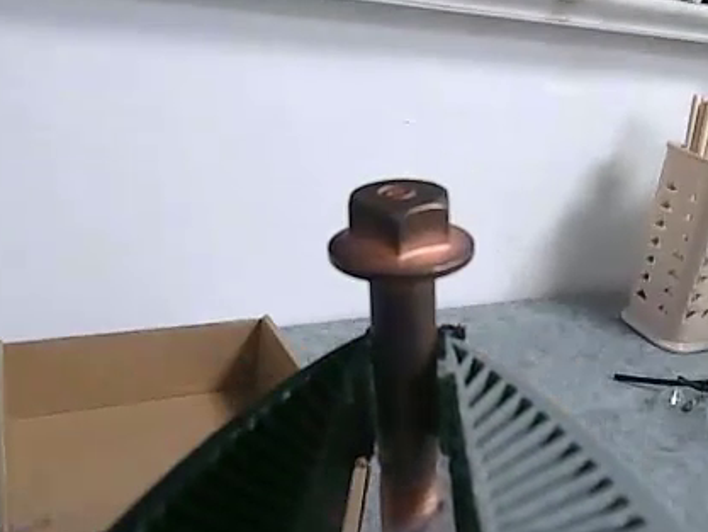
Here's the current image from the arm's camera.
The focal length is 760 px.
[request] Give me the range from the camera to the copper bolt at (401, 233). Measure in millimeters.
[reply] Somewhere near 105 mm.
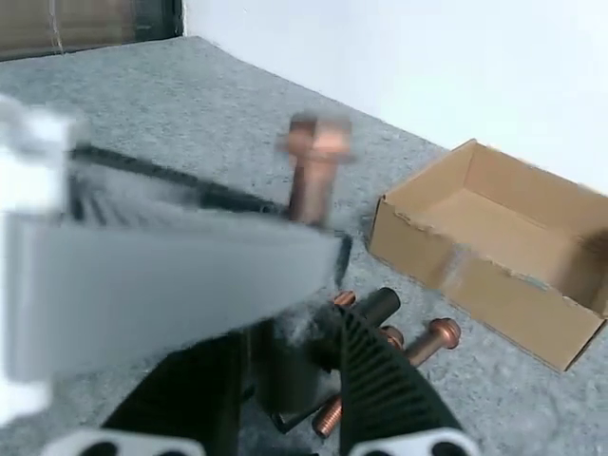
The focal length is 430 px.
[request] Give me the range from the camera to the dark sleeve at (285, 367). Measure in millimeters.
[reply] Somewhere near 112 mm.
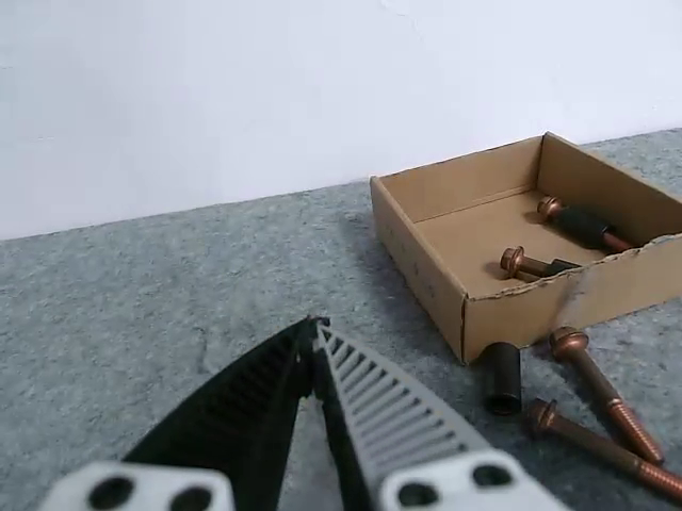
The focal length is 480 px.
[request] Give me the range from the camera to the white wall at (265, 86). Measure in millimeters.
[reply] Somewhere near 419 mm.
